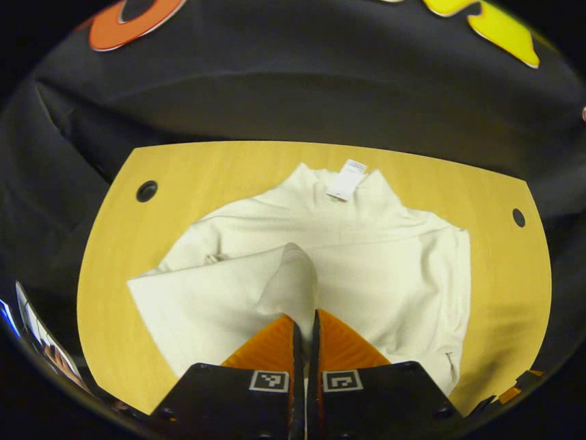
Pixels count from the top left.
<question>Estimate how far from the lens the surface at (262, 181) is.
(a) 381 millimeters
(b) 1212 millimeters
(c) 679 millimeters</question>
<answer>a</answer>
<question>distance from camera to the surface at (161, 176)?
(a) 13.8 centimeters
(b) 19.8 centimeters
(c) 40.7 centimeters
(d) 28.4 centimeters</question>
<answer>c</answer>
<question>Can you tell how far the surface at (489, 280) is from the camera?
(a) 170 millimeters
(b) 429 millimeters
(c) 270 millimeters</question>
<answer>c</answer>
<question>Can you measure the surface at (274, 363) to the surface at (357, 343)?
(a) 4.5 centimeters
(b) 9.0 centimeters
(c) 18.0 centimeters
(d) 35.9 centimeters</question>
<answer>a</answer>
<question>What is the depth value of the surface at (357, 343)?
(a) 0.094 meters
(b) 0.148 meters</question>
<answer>a</answer>
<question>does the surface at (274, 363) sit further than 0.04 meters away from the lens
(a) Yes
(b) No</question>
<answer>a</answer>
